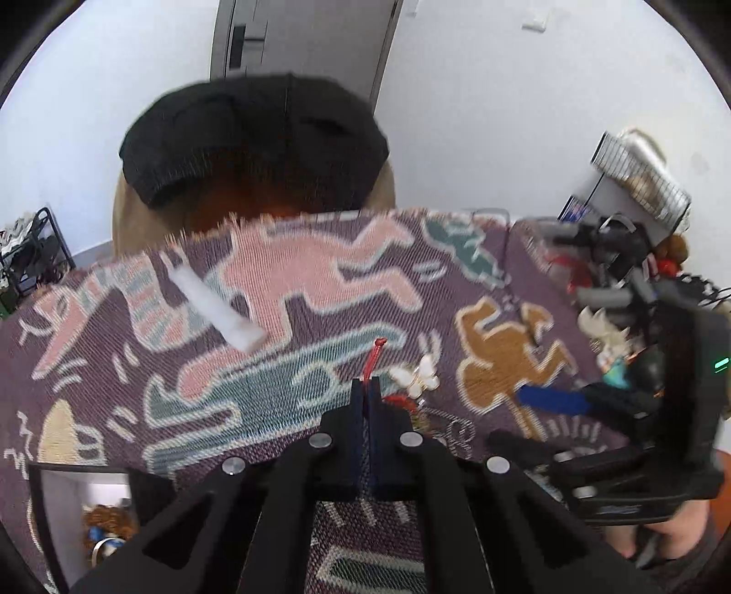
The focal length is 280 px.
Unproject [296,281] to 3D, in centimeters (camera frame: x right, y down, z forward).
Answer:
(-6.6, -3.0, 26.1)

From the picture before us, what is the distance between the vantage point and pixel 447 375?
0.23 meters

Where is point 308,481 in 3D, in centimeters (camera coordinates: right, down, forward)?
(-1.6, 4.6, 6.5)

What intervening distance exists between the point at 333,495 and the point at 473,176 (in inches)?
43.57

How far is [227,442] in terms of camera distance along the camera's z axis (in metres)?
0.16

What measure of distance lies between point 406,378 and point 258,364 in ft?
0.38

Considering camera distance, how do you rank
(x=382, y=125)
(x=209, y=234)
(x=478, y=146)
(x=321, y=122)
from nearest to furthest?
(x=209, y=234)
(x=321, y=122)
(x=478, y=146)
(x=382, y=125)

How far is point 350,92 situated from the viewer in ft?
1.39

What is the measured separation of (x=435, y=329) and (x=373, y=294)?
69mm

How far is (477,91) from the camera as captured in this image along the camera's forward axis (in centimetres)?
73.5

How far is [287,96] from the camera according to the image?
35.8 centimetres

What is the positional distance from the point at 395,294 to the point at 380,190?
290 millimetres

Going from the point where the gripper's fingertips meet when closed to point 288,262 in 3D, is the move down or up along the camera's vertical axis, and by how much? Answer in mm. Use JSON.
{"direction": "up", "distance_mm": 84}

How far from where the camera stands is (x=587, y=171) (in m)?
0.53

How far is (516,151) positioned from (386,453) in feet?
3.25

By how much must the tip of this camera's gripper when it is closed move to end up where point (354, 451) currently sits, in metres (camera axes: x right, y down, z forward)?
(-0.003, 0.009, -0.050)

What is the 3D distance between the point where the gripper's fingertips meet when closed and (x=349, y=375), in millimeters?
84

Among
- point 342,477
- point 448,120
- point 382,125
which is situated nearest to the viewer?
point 342,477

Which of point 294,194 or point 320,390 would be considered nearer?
point 320,390

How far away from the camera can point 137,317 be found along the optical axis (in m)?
0.20

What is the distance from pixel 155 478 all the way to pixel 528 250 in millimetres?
528

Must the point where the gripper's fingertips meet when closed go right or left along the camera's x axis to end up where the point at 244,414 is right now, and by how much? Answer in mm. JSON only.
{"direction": "left", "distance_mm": 85}

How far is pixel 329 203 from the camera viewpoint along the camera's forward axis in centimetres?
43.9

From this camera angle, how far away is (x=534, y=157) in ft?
2.20

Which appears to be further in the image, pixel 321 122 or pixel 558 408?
pixel 321 122

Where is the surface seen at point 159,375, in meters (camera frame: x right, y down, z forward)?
(-0.163, 0.049, 0.173)

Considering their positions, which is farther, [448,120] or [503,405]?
[448,120]
